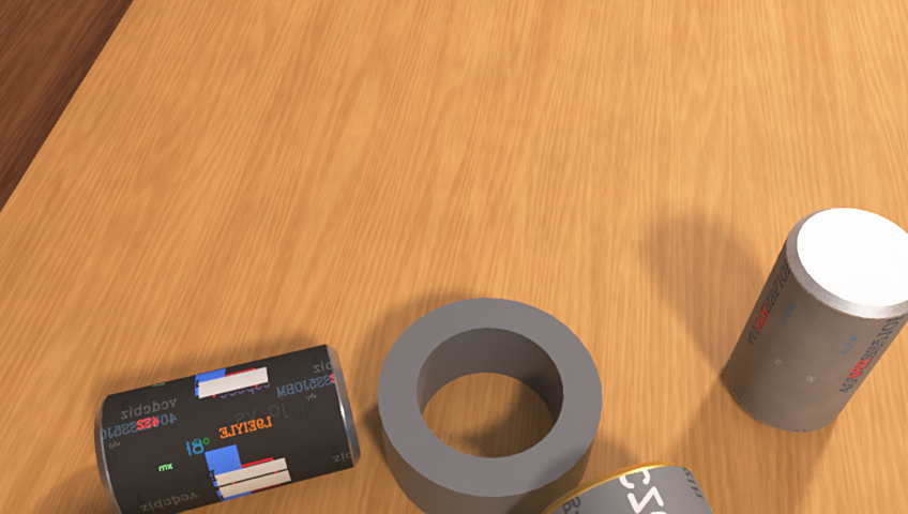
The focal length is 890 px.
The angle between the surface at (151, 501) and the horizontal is 74 degrees.
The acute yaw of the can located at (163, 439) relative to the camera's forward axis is 74 degrees.
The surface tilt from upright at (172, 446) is 61 degrees.
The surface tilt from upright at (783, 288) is 0 degrees.
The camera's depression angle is 52 degrees.
